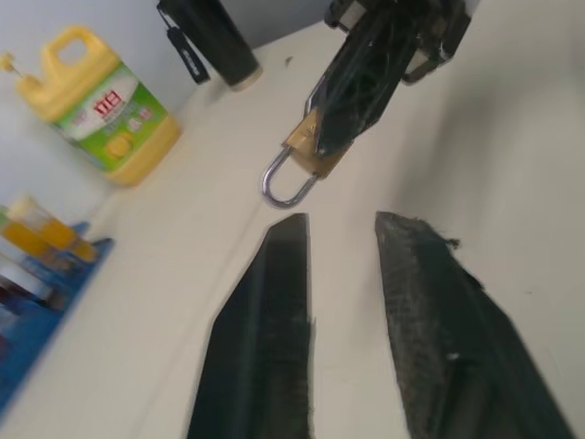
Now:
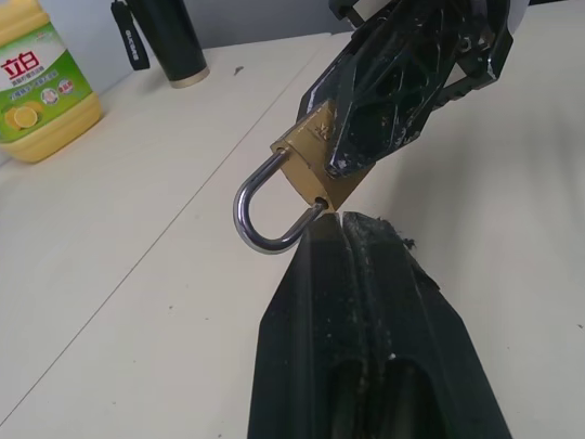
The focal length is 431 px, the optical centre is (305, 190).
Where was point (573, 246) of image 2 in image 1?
out of view
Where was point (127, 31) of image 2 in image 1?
[184, 52]
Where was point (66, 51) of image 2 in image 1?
[139, 83]
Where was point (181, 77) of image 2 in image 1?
[239, 80]
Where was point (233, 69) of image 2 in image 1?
[283, 62]
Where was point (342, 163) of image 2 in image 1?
moved
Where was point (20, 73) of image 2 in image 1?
[108, 111]
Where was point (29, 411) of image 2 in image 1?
[174, 373]
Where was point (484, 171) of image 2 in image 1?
[529, 102]
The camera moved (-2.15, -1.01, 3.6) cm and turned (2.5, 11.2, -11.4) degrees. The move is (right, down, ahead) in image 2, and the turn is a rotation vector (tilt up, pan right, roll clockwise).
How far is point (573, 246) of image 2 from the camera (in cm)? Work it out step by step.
Same point in image 1: out of view, so can't triangulate
Estimated depth ≈ 25.9 cm
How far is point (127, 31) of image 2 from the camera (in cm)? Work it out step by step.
Same point in image 1: (184, 52)
Lens distortion: small
With the camera's turn undone = (184, 52) rotated by (-2.5, -11.2, 11.4) degrees = (120, 32)
Disparity in x = 120 - 127 = -7 px, too small to triangulate
Estimated depth ≈ 67.4 cm
